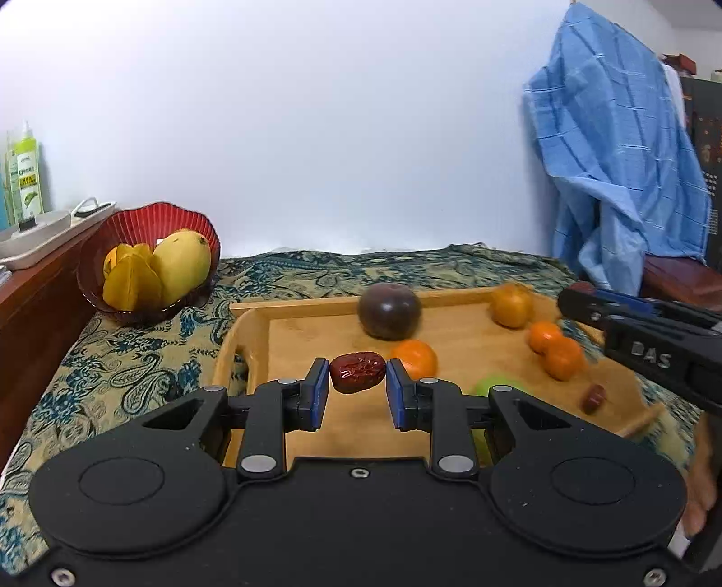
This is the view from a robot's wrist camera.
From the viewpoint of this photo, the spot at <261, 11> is 44.5 cm away.
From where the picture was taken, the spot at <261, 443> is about 6.7 cm away.
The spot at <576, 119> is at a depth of 58.8 cm.
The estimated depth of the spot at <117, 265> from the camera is 30.0 cm.
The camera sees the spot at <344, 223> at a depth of 65.5 cm.
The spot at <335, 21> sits 48.1 cm from the camera.
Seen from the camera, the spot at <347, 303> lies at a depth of 36.7 cm.
